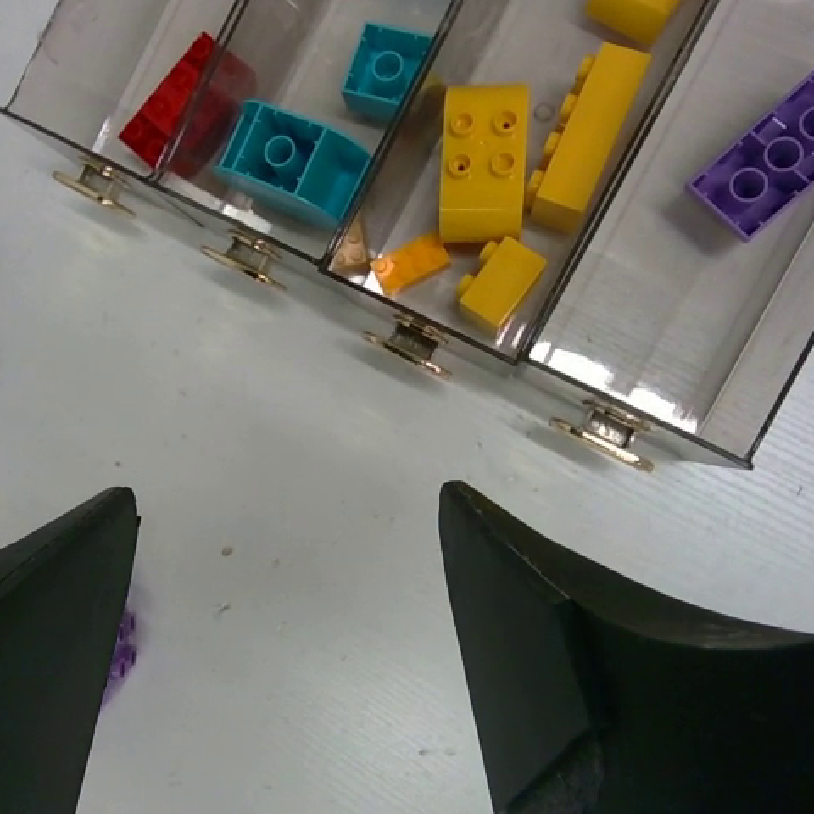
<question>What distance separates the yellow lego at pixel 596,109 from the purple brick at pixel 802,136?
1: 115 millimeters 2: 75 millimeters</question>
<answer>2: 75 millimeters</answer>
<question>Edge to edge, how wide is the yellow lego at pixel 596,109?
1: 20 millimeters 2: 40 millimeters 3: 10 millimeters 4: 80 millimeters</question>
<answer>1: 20 millimeters</answer>
